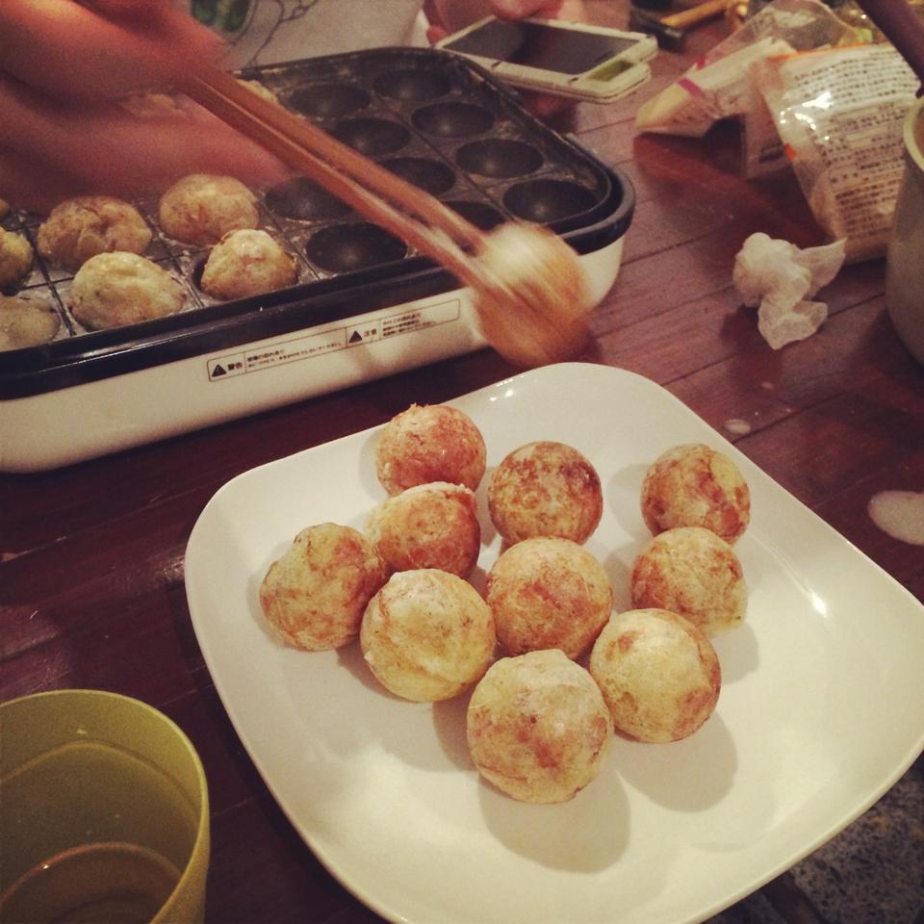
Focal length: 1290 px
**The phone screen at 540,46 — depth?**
around 664 mm

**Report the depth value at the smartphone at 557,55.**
around 655 mm

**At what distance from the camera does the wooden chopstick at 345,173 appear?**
around 466 mm

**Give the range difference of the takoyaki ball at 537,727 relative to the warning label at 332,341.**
around -109 mm

